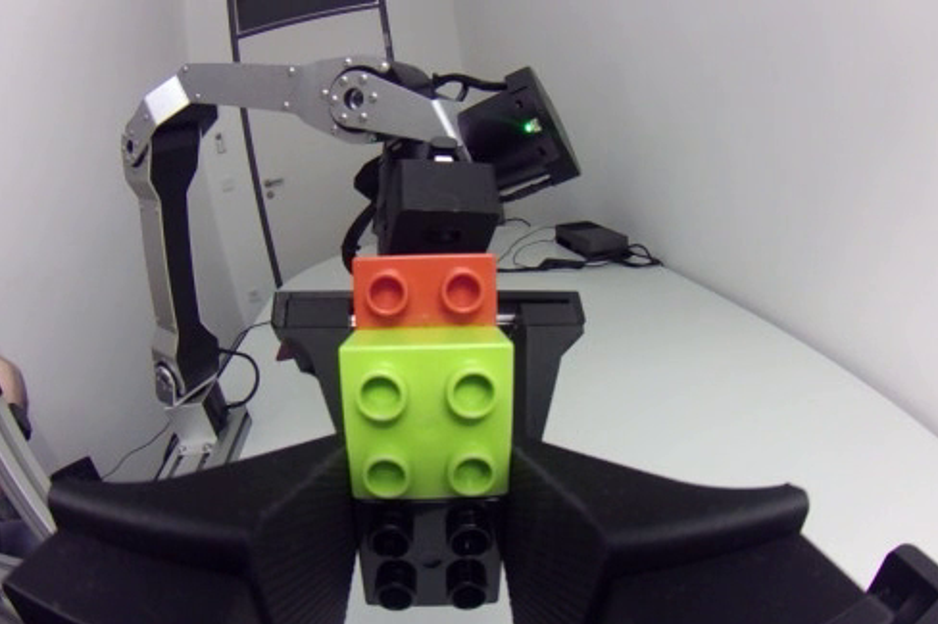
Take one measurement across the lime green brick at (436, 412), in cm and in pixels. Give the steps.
True size ≈ 3.4 cm
Edges: (345, 412), (512, 412)
Size in the image = 512 − 345 = 167 px
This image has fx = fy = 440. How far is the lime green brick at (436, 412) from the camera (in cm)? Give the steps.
Distance = focal length × true size ÷ size in the image = 440 × 3.4 ÷ 167 = 9.0 cm
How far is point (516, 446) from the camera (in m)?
0.09
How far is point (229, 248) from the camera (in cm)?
275.4
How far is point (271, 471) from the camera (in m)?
0.07
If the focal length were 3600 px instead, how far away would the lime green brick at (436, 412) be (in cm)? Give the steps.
Distance = focal length × true size ÷ size in the image = 3600 × 3.4 ÷ 167 = 73.3 cm
